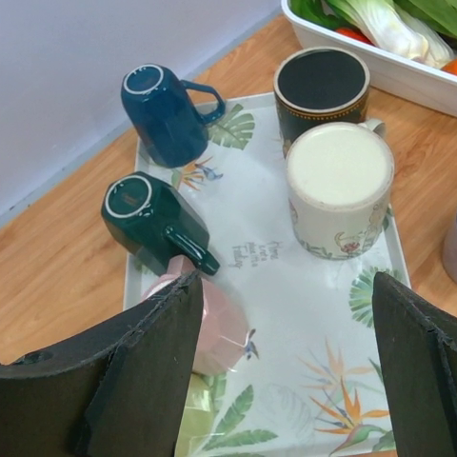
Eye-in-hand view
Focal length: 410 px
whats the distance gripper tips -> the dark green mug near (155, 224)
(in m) 0.274m
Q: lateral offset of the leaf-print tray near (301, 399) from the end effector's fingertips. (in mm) 12mm to the right
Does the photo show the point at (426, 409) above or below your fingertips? below
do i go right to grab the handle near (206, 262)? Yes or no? no
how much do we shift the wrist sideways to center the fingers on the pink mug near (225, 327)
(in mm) 60mm to the left
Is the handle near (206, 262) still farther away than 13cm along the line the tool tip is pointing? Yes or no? yes
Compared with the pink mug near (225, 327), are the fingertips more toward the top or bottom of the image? top
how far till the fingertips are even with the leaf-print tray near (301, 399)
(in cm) 4.5cm
